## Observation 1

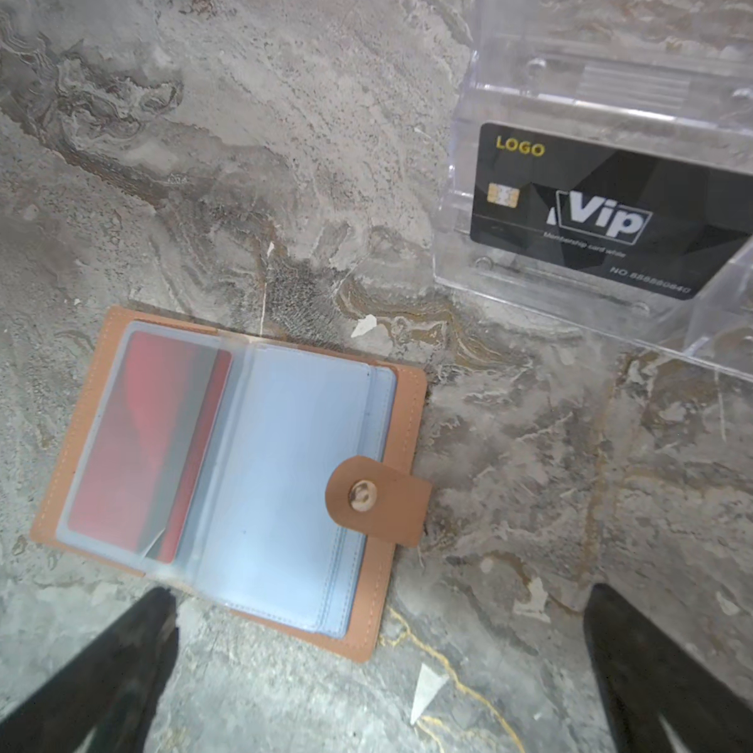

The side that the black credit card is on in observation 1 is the right.
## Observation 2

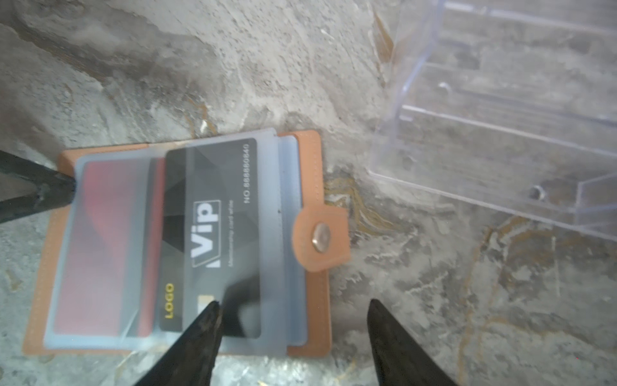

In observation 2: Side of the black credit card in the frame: left.
